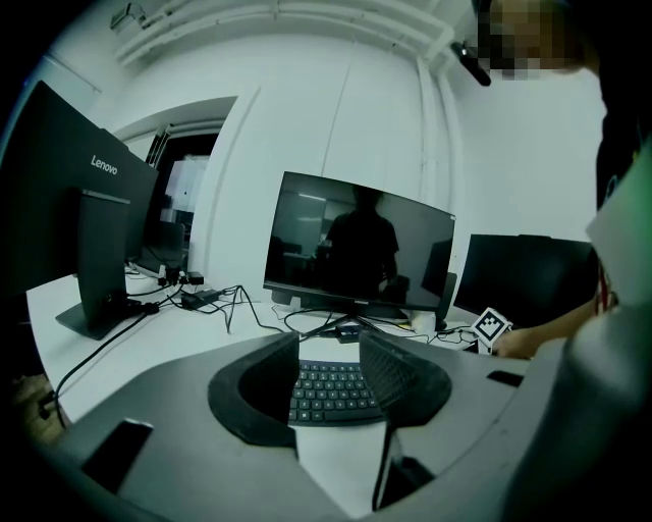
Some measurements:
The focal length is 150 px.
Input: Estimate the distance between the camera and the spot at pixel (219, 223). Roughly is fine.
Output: 606 mm
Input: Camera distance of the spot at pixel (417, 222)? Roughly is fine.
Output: 457 mm
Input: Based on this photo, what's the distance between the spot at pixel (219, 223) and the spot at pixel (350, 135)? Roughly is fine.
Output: 766 mm
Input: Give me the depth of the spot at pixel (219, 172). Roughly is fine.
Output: 570 mm
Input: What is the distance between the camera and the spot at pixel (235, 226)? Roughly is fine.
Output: 617 mm
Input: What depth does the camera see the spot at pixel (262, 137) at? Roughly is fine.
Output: 598 mm
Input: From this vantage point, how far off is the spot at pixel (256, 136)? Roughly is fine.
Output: 594 mm
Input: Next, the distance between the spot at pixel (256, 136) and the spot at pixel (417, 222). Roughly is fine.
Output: 821 mm
